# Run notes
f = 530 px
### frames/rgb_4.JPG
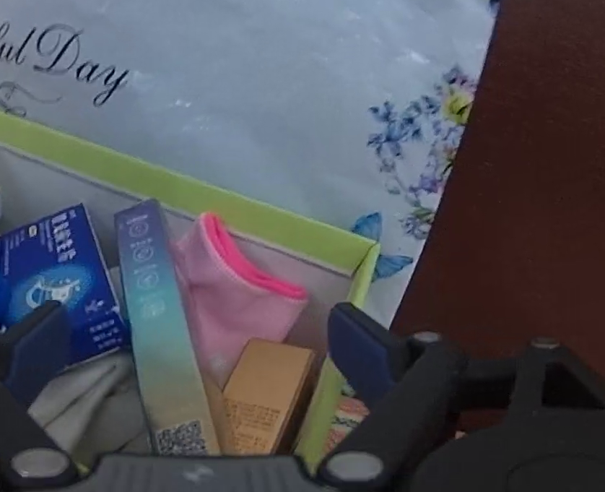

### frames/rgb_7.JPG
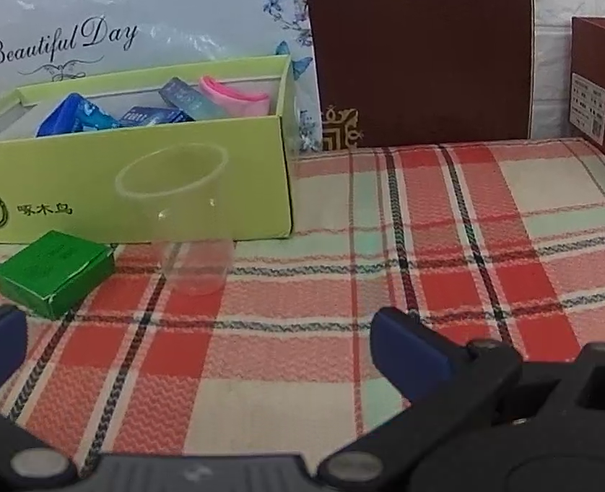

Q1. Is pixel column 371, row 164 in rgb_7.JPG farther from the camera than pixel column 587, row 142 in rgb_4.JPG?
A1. yes

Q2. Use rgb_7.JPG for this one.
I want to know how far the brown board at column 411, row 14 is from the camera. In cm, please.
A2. 43.5 cm

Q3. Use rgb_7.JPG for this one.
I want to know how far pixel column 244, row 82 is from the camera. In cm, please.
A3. 45.9 cm

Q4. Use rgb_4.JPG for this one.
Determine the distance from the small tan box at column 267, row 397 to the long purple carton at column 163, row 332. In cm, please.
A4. 5.5 cm

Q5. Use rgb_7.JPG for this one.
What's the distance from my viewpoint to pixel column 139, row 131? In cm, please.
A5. 32.2 cm

